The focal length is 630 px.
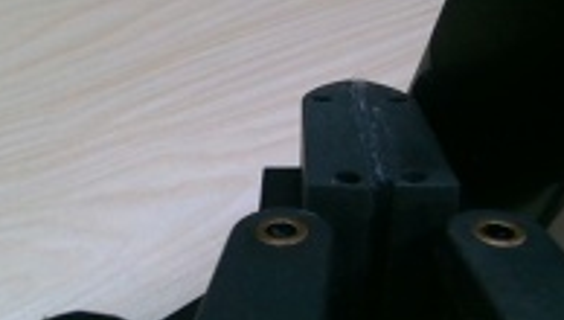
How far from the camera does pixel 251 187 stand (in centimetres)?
27.7

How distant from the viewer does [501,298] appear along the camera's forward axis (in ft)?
0.21

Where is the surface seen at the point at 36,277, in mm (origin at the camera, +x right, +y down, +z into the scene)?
(-91, 44, 241)

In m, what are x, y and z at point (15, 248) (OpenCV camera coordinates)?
(-0.101, 0.034, 0.247)

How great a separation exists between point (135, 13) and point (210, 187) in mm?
120

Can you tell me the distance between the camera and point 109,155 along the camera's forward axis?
278 millimetres

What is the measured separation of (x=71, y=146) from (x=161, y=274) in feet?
0.24

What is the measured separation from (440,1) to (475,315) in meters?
0.34

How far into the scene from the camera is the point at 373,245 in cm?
8.9

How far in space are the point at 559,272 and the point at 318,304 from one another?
27 mm

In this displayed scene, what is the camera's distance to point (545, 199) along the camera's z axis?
9.4 cm

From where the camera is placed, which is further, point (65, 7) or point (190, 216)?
point (65, 7)

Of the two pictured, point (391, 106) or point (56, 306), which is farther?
point (56, 306)

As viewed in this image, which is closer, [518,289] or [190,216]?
[518,289]

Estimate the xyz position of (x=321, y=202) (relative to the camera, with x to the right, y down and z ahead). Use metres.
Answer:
(0.005, 0.006, 0.086)

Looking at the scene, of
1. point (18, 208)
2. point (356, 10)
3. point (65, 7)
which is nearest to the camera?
point (18, 208)

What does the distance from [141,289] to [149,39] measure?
140mm

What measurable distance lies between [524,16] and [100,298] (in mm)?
197

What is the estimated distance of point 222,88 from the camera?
311 millimetres

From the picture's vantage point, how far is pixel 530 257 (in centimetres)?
7.1

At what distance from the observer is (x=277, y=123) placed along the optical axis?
11.88 inches

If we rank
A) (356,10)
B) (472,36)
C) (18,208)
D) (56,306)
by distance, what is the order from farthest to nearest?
(356,10)
(18,208)
(56,306)
(472,36)

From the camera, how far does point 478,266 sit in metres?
0.07
